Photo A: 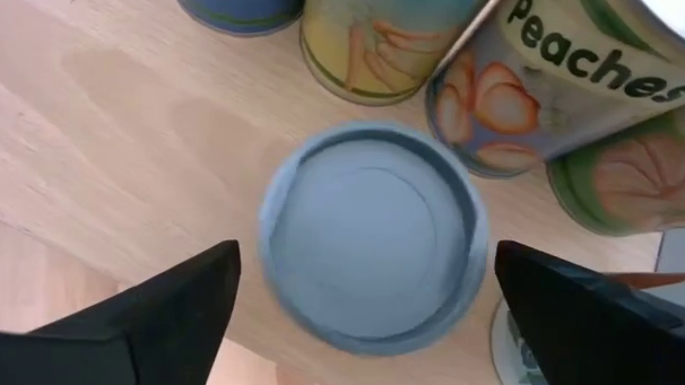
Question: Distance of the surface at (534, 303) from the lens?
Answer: 9.0 cm

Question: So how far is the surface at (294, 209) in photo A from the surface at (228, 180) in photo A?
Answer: 4.8 cm

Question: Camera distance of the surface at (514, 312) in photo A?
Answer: 9.9 cm

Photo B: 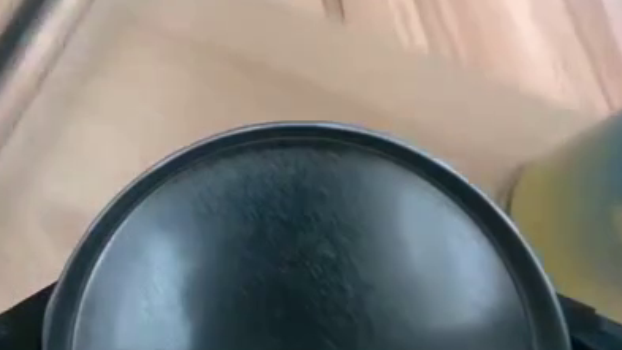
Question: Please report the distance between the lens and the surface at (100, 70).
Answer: 21.0 cm

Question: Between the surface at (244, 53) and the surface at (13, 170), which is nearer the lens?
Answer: the surface at (13, 170)

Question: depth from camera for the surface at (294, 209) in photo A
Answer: 13.1 cm

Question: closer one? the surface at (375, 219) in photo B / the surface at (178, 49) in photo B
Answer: the surface at (375, 219) in photo B

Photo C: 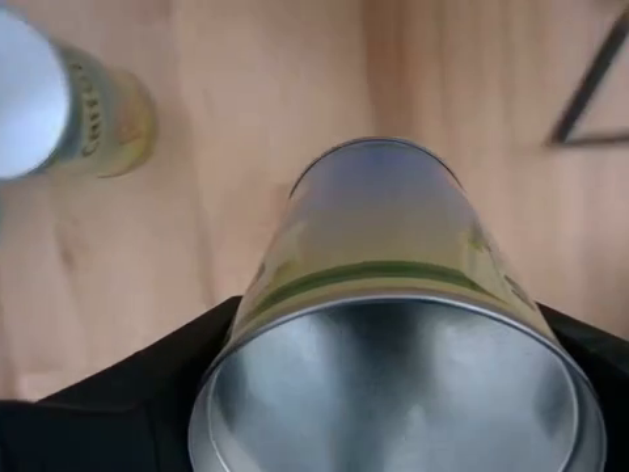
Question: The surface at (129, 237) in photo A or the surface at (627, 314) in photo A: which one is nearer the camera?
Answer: the surface at (627, 314) in photo A

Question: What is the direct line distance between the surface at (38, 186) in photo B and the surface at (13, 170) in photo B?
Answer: 1.3 cm

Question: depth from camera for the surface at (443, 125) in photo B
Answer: 22.6 cm

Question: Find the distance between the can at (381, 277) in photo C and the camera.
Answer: 7.0 cm

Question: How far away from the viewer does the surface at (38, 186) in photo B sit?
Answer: 19.2 cm

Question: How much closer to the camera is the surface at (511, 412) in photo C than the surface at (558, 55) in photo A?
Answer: 2.9 cm

